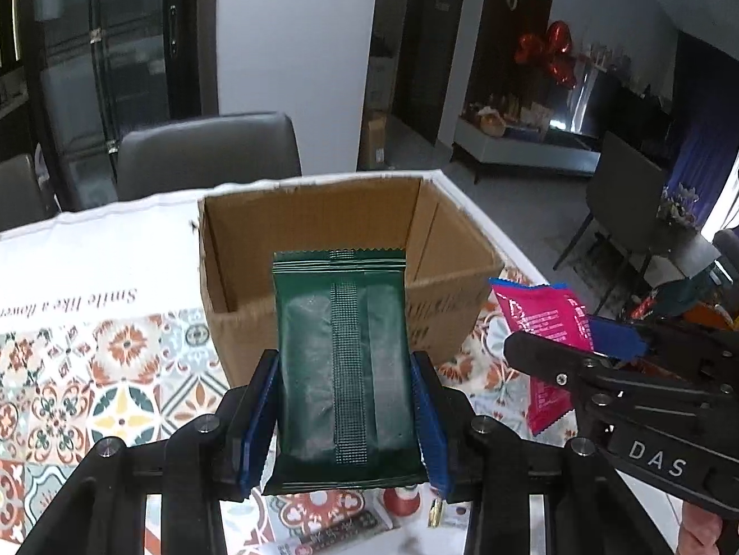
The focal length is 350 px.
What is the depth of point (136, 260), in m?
0.45
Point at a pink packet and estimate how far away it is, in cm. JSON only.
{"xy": [549, 312], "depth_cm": 15.1}
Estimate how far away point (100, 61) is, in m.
0.92
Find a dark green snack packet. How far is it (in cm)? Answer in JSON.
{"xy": [347, 404], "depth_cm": 10.4}
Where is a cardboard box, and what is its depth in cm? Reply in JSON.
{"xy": [405, 213], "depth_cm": 38.5}
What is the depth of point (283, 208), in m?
0.33
